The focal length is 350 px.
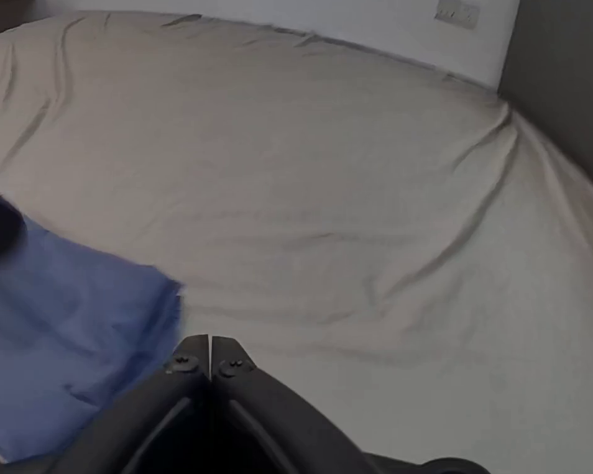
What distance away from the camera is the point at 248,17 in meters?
1.241

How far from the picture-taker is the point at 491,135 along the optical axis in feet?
2.493

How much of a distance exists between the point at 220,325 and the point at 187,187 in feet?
0.622

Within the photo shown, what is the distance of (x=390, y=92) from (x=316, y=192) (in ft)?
1.803

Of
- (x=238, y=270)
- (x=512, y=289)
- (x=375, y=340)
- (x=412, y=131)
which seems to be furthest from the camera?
(x=412, y=131)

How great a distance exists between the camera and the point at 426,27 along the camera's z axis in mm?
1182

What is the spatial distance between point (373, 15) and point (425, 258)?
1.191 m

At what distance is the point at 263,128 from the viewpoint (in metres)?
0.545

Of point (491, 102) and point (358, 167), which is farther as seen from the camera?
point (491, 102)

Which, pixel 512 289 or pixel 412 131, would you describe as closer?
pixel 512 289

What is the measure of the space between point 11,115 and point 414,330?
0.667 m

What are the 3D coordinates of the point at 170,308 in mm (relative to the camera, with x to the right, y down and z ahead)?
(-98, 59, 268)

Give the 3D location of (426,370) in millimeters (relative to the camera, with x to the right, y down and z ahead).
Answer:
(113, 113, 280)

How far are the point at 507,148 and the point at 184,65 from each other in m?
0.778

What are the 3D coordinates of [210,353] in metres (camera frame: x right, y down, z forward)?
(-0.023, 0.034, 0.097)

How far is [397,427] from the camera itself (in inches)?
9.41

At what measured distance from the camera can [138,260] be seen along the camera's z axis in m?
0.301

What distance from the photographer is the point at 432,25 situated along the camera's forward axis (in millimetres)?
1173

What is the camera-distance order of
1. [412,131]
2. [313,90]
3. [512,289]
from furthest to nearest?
1. [313,90]
2. [412,131]
3. [512,289]

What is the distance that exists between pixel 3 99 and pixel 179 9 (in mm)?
1042

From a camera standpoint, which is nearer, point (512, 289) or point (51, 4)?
point (512, 289)

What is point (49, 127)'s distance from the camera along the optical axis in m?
0.432

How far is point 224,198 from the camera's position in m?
0.395
